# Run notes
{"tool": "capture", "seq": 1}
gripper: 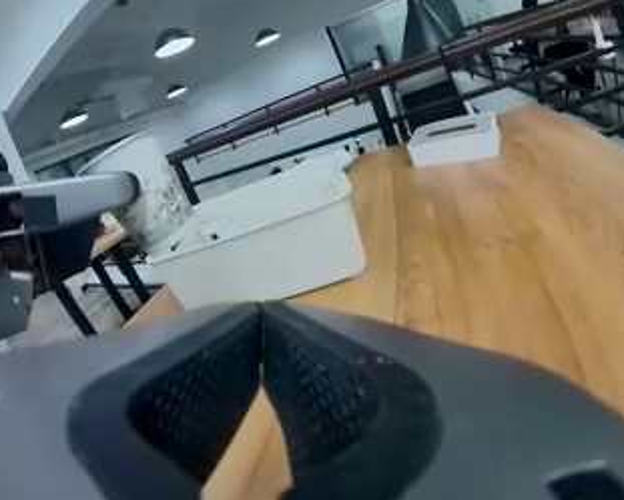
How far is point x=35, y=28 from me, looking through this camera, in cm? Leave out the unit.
130.5
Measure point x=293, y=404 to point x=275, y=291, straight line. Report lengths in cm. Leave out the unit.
39.6
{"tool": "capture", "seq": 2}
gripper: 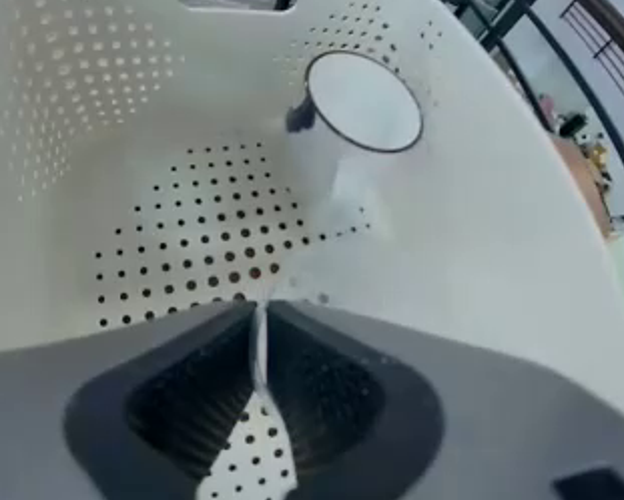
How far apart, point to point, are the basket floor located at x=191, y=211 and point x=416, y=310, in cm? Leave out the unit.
17.4
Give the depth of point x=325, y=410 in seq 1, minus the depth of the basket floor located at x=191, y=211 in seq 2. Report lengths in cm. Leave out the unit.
-10.3
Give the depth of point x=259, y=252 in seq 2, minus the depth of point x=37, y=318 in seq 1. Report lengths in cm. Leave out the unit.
-223.0
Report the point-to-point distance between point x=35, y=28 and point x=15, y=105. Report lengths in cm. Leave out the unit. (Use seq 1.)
105.1
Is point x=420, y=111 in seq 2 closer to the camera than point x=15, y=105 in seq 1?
Yes.
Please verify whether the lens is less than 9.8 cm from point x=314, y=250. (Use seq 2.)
No.
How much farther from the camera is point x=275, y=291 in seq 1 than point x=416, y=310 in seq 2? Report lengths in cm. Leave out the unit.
27.4
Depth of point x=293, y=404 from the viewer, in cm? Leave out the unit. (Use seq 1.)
10.9
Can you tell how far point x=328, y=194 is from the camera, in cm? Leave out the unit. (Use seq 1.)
65.4
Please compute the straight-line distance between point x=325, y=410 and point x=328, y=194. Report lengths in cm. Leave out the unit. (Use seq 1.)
58.6
